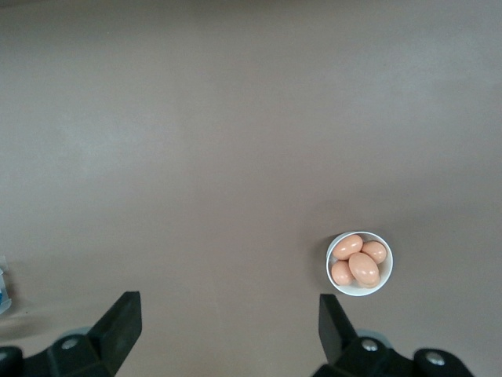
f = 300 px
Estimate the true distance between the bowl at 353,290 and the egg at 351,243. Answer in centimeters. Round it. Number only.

8

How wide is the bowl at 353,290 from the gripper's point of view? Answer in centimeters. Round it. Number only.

12

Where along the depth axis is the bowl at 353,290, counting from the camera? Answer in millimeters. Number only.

543

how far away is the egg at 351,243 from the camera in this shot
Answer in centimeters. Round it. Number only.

54

